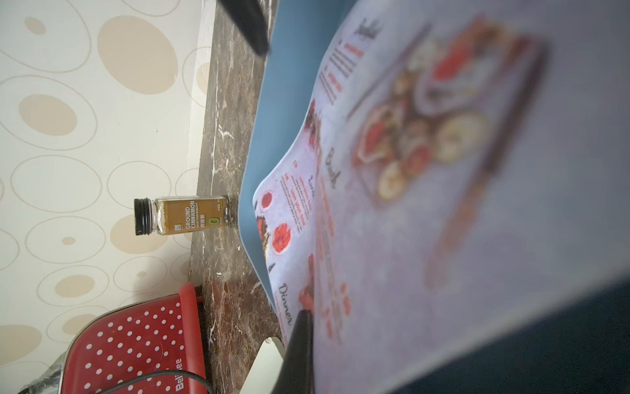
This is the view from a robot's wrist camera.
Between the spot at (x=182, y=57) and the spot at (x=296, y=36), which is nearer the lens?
the spot at (x=296, y=36)

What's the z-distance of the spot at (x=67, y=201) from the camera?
39.8 cm

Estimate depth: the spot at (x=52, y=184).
37.6 cm

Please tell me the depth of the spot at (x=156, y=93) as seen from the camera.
39.7 cm

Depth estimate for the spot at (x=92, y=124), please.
37.0 cm

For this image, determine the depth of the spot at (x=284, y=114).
15.6 cm

